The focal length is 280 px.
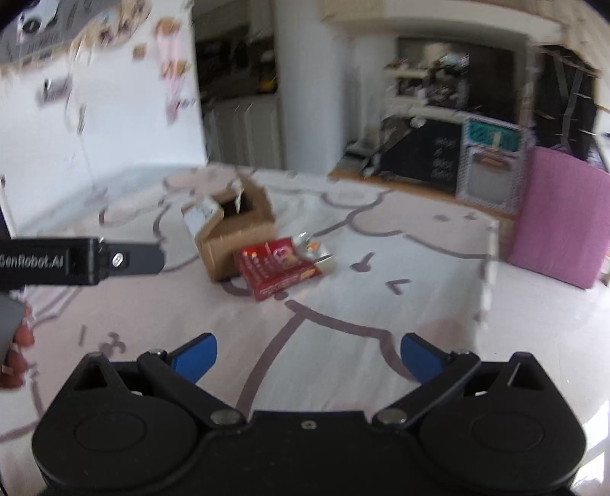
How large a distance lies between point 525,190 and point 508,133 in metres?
0.37

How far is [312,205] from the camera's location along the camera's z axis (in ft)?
1.48

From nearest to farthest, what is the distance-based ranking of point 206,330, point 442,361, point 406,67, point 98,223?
1. point 442,361
2. point 206,330
3. point 98,223
4. point 406,67

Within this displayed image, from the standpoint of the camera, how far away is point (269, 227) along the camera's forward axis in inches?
11.48

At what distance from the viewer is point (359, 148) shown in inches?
86.68

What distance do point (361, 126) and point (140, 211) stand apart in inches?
86.55

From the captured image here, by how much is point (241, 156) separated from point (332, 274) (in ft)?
8.61

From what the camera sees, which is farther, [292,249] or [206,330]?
[292,249]

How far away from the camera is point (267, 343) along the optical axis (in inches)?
8.99

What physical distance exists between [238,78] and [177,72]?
2095 millimetres

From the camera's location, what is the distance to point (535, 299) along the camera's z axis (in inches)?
47.98

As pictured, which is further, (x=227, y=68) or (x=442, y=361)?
(x=227, y=68)

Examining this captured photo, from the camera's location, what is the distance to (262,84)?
2.10 meters

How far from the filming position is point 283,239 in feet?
0.97

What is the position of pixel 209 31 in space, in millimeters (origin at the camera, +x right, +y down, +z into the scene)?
(-1045, -2373, 2015)

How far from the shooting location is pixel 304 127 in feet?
6.76

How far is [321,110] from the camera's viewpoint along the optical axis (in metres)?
1.90

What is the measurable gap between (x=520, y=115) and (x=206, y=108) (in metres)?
2.79

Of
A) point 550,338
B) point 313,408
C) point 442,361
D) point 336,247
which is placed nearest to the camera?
point 442,361

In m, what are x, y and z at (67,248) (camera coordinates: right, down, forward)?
(-0.119, -0.008, 0.100)

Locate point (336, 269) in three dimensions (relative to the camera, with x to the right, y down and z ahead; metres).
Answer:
(0.027, 0.005, 0.308)

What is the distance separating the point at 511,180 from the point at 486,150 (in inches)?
9.78
